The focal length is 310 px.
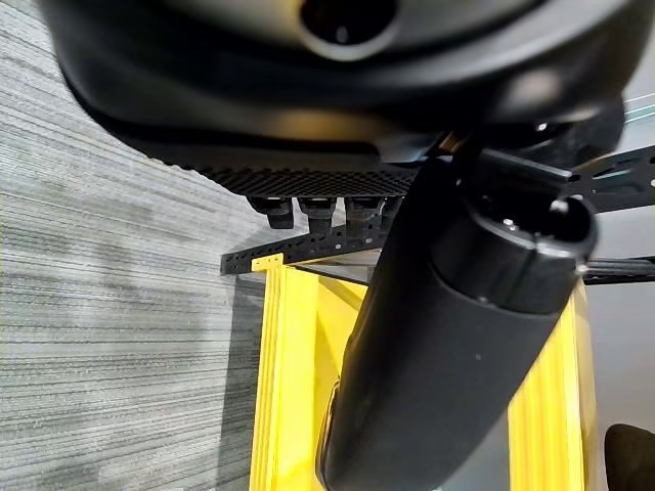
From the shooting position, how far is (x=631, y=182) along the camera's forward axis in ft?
0.92

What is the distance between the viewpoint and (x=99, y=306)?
0.50 m

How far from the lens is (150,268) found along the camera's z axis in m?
0.56

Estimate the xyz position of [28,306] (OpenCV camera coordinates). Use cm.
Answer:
(-45.5, 7.3, 44.0)

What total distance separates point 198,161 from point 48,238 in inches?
22.50

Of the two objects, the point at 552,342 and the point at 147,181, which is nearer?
the point at 552,342

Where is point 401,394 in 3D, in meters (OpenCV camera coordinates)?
(0.013, 0.032, 0.072)

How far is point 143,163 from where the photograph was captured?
0.56m

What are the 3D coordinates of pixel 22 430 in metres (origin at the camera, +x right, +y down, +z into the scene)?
(-0.452, 0.245, 0.420)

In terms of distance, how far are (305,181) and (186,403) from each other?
2.143 feet

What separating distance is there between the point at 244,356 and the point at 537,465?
0.57 meters

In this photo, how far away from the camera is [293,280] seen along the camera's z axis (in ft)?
1.80

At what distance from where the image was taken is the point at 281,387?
513 mm

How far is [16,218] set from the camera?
43.7cm

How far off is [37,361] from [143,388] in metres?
0.16

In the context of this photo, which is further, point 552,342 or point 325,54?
point 552,342

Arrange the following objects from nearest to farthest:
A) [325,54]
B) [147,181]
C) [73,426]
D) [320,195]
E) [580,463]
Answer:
1. [325,54]
2. [320,195]
3. [580,463]
4. [73,426]
5. [147,181]

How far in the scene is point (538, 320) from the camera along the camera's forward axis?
6.1 cm

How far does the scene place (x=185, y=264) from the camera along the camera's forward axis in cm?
60.8

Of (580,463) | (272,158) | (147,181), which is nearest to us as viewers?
(272,158)

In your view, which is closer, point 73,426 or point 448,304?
point 448,304

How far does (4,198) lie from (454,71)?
629 millimetres

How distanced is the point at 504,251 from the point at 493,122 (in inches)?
0.86
